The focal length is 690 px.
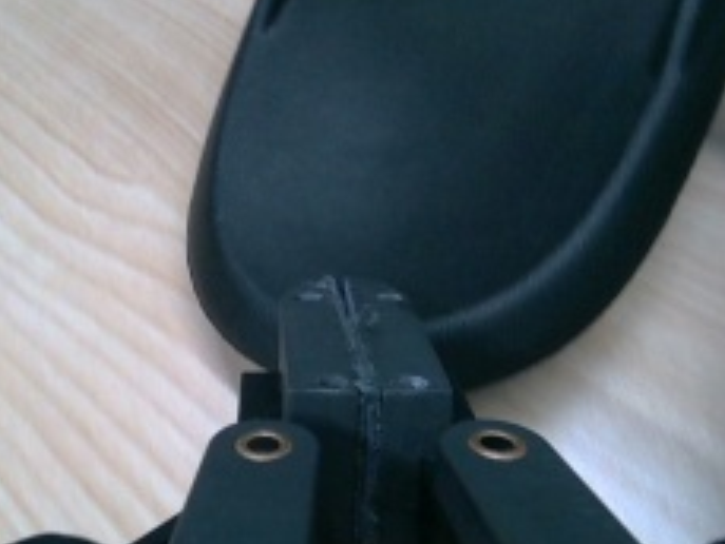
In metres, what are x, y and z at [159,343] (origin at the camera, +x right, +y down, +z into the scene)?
(-0.043, 0.015, 0.142)

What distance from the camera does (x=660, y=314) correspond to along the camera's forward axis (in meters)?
0.133

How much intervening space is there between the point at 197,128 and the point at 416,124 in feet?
0.194

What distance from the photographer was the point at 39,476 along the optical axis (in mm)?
128

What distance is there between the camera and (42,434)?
0.436 ft

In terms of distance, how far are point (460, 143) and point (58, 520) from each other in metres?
0.110

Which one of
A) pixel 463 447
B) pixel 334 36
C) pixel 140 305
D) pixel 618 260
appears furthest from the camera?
pixel 334 36

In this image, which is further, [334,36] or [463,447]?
[334,36]

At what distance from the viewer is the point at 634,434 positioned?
121 mm

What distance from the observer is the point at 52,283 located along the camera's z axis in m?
0.154

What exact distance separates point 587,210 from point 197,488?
0.087 metres

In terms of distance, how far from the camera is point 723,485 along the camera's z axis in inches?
4.54

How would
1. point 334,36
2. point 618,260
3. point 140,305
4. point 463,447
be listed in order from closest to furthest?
point 463,447 → point 618,260 → point 140,305 → point 334,36

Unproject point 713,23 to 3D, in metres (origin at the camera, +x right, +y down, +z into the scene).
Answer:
(0.068, -0.049, 0.146)

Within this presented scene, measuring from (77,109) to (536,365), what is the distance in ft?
0.479

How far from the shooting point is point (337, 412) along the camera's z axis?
0.079m

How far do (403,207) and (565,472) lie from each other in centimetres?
7.6

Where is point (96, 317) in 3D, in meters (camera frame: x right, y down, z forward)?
(-0.059, 0.010, 0.148)

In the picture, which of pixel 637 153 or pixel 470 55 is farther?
pixel 470 55

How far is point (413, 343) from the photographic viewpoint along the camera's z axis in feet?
0.294

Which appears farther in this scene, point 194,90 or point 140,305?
point 194,90

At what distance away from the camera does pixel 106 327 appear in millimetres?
146

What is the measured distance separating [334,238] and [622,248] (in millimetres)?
49
